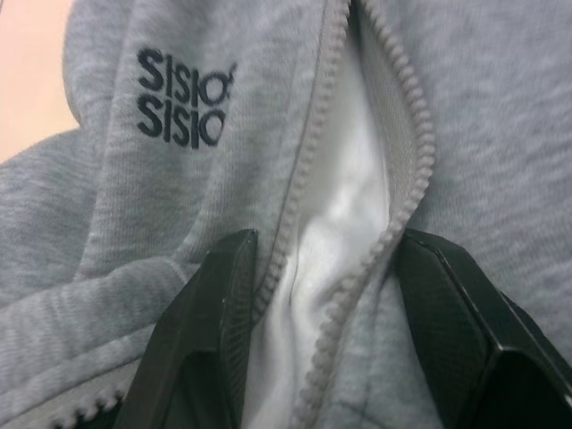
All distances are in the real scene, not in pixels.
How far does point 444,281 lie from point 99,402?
0.232 feet

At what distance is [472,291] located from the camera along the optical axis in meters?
0.066

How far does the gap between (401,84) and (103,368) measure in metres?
0.101

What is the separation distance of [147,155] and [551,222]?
0.107 meters

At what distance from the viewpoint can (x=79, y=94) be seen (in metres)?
0.111

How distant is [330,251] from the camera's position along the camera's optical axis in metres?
0.094

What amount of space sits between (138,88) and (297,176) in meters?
0.055

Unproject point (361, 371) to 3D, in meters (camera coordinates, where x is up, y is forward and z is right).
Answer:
(-0.035, 0.080, 0.017)

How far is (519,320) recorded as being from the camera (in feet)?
0.204

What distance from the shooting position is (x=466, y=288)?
6.7 cm

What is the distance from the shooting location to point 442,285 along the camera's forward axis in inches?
2.80

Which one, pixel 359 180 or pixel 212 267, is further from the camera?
pixel 359 180

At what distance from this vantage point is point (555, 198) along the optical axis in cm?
8.5

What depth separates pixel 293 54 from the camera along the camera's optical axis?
0.103 metres

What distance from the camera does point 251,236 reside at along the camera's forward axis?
92 millimetres

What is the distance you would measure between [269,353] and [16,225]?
7.5cm

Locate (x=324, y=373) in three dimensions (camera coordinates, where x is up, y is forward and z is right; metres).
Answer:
(-0.036, 0.080, 0.009)

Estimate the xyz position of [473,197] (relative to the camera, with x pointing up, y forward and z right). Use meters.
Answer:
(0.005, 0.091, 0.049)

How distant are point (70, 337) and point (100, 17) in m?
0.104

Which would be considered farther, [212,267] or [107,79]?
[107,79]

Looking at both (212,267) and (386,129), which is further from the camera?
(386,129)
